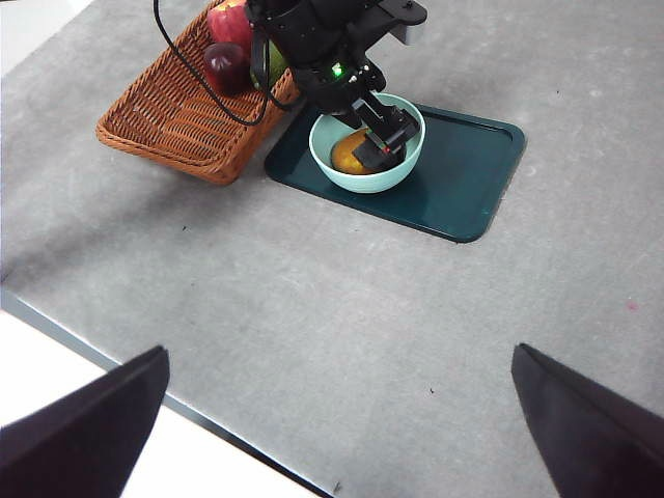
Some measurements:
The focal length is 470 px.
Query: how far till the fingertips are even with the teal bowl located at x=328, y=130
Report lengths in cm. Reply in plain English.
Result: Along where the gripper points, the separation between its tips and the teal bowl is 41.4 cm.
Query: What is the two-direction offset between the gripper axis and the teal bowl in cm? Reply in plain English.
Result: The sideways and vertical offset from the gripper's axis to the teal bowl is 1.3 cm left and 0.8 cm up.
